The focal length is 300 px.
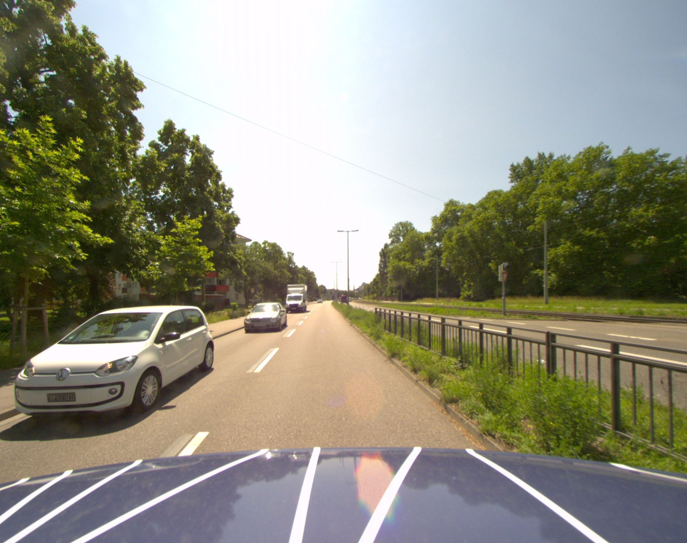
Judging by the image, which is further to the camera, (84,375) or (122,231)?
(122,231)

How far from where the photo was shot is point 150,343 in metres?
4.23

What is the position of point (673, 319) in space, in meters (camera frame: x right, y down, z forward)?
(18.11, 2.80, 18.15)

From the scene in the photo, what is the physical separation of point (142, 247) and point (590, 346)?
64.7ft

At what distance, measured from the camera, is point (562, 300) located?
3847cm

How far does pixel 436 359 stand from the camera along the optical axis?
6507mm

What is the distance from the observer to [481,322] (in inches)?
745

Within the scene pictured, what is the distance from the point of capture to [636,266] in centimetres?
4177

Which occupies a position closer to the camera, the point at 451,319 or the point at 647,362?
the point at 647,362

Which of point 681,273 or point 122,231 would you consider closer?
point 122,231

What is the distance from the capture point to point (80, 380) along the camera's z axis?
132 inches

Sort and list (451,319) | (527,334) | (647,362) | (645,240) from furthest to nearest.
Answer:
(645,240) → (451,319) → (527,334) → (647,362)

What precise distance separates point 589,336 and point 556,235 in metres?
43.0

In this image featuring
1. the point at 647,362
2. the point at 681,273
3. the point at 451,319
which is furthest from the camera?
the point at 681,273

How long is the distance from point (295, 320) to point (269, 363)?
1526cm

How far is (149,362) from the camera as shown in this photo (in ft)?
13.2

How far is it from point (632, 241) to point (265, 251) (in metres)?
58.4

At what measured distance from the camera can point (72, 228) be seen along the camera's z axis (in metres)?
7.99

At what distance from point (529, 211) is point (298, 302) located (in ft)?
150

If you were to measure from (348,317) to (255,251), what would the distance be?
33014 millimetres

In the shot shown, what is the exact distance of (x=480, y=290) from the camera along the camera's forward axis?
57058mm

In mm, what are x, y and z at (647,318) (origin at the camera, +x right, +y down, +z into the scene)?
(17993, 2963, 19439)

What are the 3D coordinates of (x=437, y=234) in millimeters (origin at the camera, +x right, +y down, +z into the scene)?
(23721, -9289, 81468)
